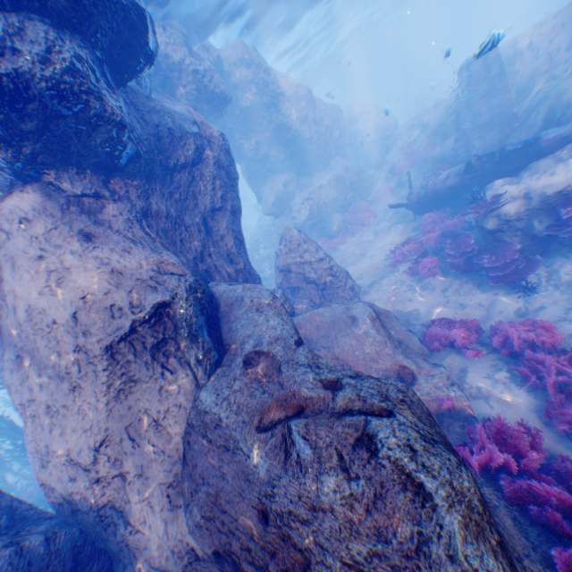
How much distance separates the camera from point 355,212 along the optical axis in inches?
775

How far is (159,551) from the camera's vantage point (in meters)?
4.25

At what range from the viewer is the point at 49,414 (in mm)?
4777

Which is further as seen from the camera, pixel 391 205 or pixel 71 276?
pixel 391 205

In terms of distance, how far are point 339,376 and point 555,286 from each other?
781 centimetres

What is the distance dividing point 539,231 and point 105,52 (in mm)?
11223

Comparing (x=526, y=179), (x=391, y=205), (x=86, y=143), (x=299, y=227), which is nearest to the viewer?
(x=86, y=143)

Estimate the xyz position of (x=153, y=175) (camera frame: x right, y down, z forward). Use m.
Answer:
(-3.27, -2.72, 7.04)

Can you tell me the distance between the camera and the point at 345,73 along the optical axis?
49.0 metres

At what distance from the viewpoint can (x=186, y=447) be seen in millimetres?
4363

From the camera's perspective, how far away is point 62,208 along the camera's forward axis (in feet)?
17.9

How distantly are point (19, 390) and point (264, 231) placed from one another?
944 inches

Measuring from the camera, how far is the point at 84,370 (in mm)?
4562

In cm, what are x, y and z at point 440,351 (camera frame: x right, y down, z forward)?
(427, 182, 791)

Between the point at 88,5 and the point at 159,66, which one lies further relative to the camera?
the point at 159,66

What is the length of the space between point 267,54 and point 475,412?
87.2 feet

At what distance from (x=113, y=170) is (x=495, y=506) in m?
8.84

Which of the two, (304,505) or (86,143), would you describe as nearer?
(304,505)

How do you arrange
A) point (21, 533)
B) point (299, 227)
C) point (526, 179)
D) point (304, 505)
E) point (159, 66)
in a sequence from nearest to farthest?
point (304, 505), point (21, 533), point (526, 179), point (159, 66), point (299, 227)

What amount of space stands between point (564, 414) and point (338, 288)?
287 inches

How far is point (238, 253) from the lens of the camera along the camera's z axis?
877cm

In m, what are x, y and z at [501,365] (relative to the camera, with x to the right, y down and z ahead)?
(5.06, 1.85, 6.71)

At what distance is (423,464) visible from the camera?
2.59 m
